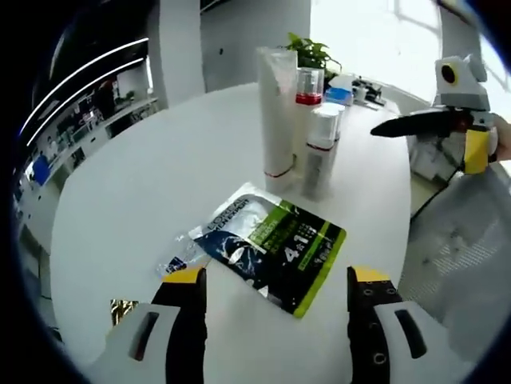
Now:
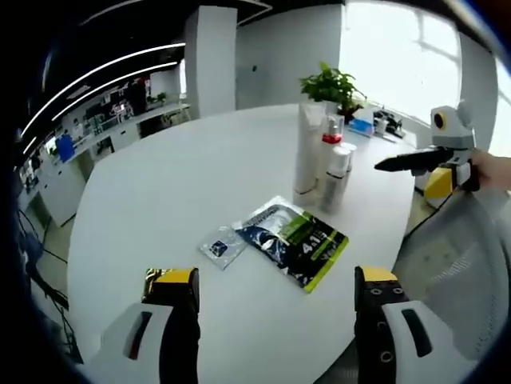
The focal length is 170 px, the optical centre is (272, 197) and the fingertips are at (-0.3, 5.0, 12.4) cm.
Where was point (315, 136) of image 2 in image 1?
[286, 96]
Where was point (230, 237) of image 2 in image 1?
[189, 249]
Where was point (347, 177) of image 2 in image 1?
[336, 148]
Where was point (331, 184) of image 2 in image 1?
[315, 159]
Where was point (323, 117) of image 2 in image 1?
[295, 70]
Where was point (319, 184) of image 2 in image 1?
[299, 161]
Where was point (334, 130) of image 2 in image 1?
[311, 87]
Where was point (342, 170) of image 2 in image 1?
[328, 138]
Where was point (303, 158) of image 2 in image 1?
[273, 128]
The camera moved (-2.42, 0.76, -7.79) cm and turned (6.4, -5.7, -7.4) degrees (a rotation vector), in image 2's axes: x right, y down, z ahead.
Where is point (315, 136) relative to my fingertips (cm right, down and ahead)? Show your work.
Same point in image 1: (286, 96)
Lens distortion: too large to triangulate
Depth by eye ≈ 23.9 cm
Right of the camera ≈ 6.6 cm
Down from the camera ≈ -9.2 cm
From the fingertips = (right, down, depth) − fingertips = (6.6, -9.2, 23.9) − (-0.3, 5.0, 12.4) = (6.9, -14.2, 11.5) cm
If I closed now, would that point be between the fingertips? no
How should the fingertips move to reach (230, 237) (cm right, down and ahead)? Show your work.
Same point in image 1: (189, 249)
Lens distortion: too large to triangulate
Depth by eye ≈ 26.0 cm
Right of the camera ≈ -6.6 cm
Down from the camera ≈ 6.4 cm
From the fingertips = (right, down, depth) − fingertips = (-6.6, 6.4, 26.0) − (-0.3, 5.0, 12.4) = (-6.3, 1.4, 13.6) cm
If I closed now, would that point be between the fingertips? no
